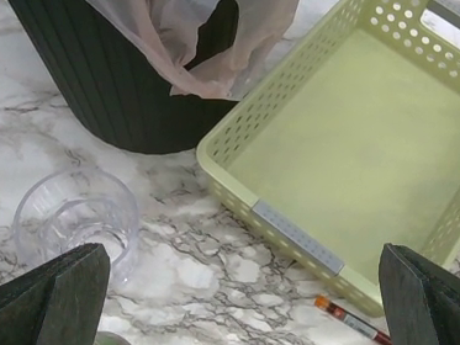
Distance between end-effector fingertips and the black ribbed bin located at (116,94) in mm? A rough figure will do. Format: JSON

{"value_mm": 251}

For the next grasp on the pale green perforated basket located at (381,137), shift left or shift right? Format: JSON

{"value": "right"}

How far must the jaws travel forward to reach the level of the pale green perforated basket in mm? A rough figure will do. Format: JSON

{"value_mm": 284}

